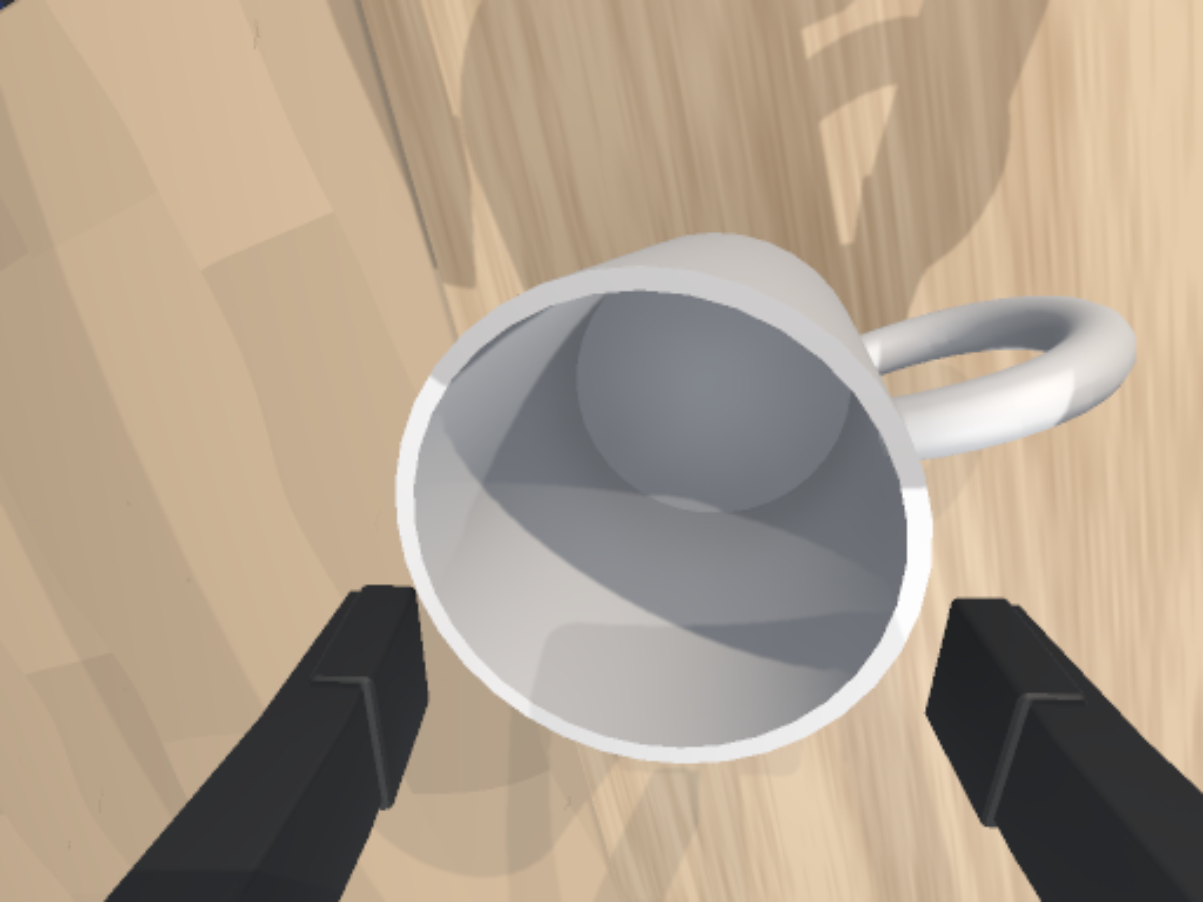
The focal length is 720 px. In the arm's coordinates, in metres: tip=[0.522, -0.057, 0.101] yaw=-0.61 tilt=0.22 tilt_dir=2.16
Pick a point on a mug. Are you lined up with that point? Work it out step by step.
Mug: pixel (706, 487)
Where the gripper would land: (719, 482)
Offset right in the image ≈ -0.004 m
Offset up in the image ≈ -0.001 m
Image right, in the arm's axes = (cos(yaw), sin(yaw)) = (cos(-0.61), sin(-0.61)) = (0.820, -0.573)
Image up, in the arm's axes = (-sin(yaw), cos(yaw)) = (0.573, 0.820)
Move = offset right × image right + offset up × image up = -0.004 × (0.820, -0.573) + (-0.001) × (0.573, 0.820) = (-0.004, 0.001) m
Goal = tip + move = (0.522, -0.057) + (-0.004, 0.001) = (0.518, -0.056) m
Length of the move = √((-0.004)² + 0.001²) = 0.004 m
Lined up (within 0.02 m)? 0.004 < 0.02, so yes
